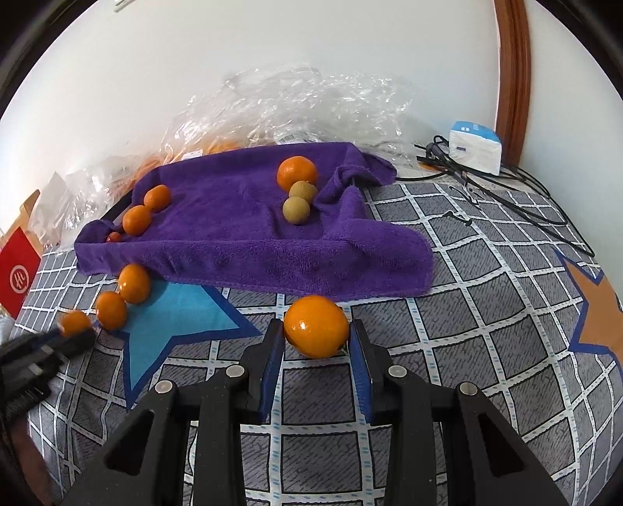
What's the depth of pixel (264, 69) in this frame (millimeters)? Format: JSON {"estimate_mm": 325}
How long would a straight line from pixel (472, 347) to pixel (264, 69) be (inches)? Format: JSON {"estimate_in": 19.6}
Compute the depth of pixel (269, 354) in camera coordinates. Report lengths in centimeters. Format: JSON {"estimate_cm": 8.6}
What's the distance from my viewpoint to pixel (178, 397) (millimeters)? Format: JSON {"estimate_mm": 62}
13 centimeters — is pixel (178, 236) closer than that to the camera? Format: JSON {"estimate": false}
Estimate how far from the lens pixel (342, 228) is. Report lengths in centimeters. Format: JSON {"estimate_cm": 14.6}
